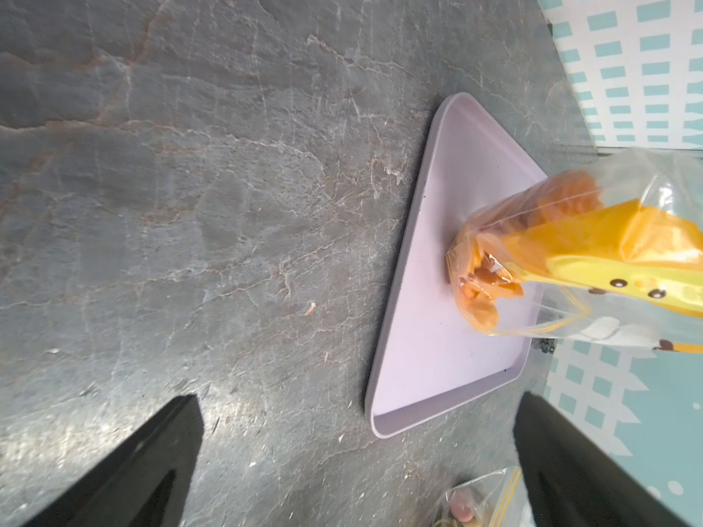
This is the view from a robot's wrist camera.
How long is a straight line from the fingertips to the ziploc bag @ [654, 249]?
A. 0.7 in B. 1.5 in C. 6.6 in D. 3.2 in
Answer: C.
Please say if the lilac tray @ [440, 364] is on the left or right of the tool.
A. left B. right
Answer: B.
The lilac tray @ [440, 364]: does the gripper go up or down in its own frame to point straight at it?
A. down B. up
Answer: A.
